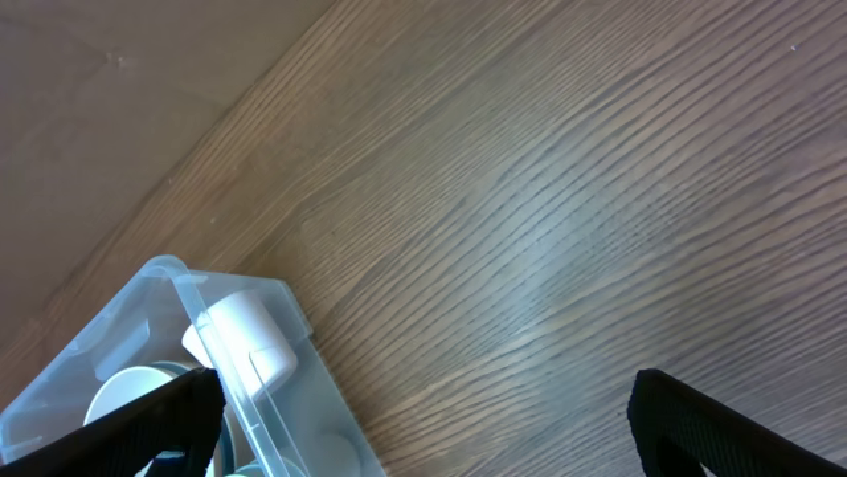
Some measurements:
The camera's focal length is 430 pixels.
Right now, the container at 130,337 is 39.6 centimeters from the gripper tips.
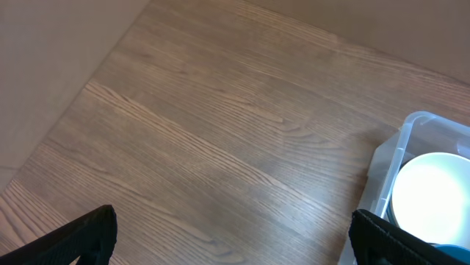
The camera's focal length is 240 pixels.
Right now, the container at 429,133 is 41.8 centimeters from the gripper tips.
